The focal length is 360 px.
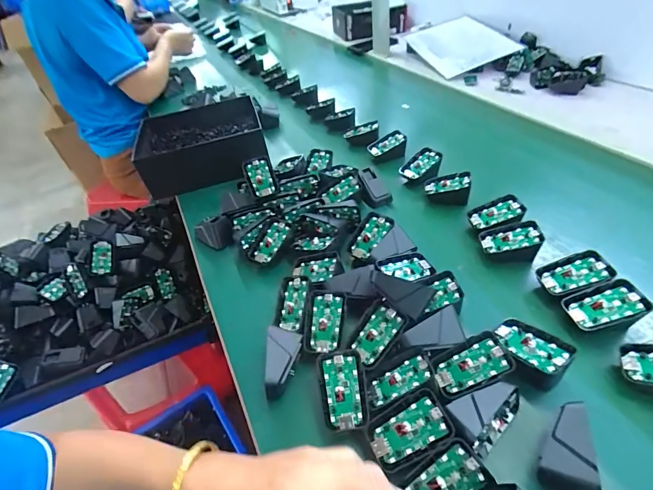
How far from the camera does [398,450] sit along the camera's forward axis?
0.307 m

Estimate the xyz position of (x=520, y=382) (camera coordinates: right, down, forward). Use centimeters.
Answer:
(18.6, 13.2, 34.6)

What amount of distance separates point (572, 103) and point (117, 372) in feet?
3.448

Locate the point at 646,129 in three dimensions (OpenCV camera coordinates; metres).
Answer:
(0.594, -0.215, 0.668)

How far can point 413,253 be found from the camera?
1.484 ft

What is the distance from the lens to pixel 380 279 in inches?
14.64

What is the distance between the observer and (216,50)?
132.3 centimetres

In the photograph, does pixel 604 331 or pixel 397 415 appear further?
pixel 604 331

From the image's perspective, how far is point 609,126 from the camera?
2.245ft

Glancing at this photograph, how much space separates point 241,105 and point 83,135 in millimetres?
580

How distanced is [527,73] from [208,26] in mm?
1173

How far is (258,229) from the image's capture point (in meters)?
0.513

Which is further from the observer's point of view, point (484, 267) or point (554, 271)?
point (484, 267)

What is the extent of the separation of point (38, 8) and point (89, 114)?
0.241 metres

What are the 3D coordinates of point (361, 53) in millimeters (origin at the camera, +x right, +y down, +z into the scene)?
(109, -599, 1126)

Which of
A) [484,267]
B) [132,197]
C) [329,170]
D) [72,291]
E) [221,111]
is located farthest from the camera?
[132,197]

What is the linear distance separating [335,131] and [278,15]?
1100 mm

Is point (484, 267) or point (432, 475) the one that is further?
point (484, 267)

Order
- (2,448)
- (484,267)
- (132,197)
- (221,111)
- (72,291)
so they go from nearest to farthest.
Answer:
(2,448), (484,267), (72,291), (221,111), (132,197)

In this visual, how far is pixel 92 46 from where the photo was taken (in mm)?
841

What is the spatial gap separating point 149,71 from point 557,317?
1102 mm

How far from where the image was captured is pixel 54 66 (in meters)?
0.915

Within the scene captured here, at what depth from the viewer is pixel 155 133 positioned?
0.744 m
